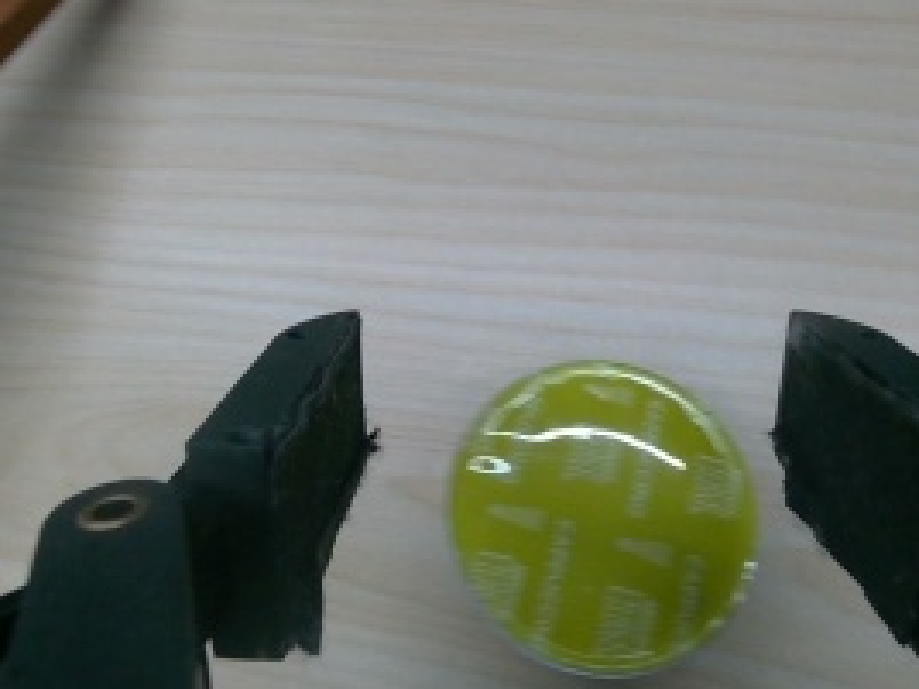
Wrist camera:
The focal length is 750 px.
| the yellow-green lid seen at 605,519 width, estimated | 0.05 m |
